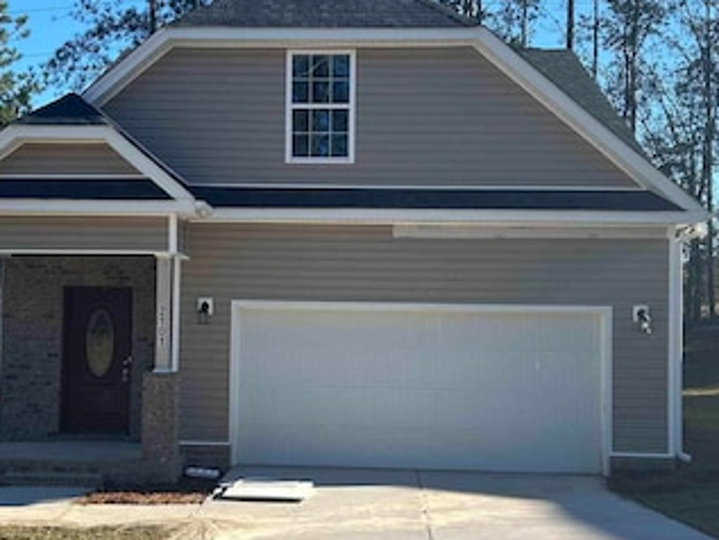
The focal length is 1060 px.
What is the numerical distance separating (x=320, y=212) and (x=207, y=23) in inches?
116

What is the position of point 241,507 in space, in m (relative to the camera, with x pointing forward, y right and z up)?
(10.89, -1.22, -2.44)

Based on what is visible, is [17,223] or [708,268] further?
[708,268]

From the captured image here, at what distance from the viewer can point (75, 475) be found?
11.8 metres

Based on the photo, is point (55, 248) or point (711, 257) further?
point (711, 257)

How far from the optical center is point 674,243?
1332 cm

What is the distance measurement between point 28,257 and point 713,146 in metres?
24.9

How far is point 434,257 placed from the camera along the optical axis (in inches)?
521

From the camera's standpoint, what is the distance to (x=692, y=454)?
13575mm

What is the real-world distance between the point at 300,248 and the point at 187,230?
143 centimetres

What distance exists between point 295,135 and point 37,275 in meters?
3.89

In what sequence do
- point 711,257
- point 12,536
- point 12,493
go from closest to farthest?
point 12,536 < point 12,493 < point 711,257

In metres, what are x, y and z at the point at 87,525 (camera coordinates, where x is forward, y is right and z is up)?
(9.69, -2.51, -2.35)

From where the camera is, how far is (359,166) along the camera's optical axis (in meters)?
13.6

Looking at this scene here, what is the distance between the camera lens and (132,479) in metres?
11.9

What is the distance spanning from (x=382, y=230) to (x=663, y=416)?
13.4 feet

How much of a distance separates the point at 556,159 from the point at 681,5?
821 inches

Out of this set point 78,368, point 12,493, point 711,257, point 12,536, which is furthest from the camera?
point 711,257

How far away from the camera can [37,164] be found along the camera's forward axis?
1208 centimetres

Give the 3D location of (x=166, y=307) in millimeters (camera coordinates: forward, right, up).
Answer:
(12344, -2265, -438)

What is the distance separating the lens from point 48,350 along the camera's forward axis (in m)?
13.8

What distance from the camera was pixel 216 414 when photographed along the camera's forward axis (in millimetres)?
13149

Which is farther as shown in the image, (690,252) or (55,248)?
(690,252)
